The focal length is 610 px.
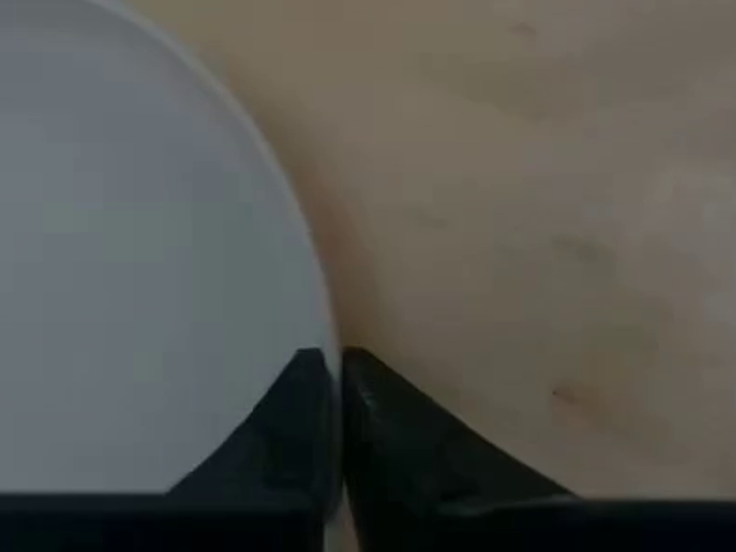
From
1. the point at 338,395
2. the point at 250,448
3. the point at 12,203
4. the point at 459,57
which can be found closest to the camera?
the point at 250,448

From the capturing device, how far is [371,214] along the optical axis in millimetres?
116

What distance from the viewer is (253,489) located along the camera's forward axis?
59 millimetres

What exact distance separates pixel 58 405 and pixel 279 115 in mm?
81

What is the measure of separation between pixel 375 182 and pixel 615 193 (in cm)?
4.1

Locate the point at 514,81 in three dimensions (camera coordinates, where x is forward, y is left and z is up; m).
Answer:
(0.112, -0.026, 0.035)

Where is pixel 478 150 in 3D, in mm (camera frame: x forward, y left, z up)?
(112, -19, 22)

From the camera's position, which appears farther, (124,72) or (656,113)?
(124,72)

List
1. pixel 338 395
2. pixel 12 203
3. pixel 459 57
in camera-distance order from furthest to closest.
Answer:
pixel 12 203 > pixel 459 57 > pixel 338 395

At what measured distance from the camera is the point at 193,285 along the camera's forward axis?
0.125 m

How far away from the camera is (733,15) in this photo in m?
0.105

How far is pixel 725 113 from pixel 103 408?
0.129 m

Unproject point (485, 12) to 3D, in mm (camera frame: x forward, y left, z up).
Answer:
(115, -21, 48)

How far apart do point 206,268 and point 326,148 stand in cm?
3.5

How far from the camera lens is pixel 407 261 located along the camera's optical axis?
0.113 metres

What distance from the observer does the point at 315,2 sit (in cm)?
12.3

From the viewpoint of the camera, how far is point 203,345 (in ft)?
0.403

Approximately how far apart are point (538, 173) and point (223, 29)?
7.2cm

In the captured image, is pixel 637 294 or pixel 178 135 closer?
pixel 637 294

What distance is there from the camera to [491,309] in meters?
0.109

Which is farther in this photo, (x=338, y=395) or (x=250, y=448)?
(x=338, y=395)

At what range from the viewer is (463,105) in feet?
0.373

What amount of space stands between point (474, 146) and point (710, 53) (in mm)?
39
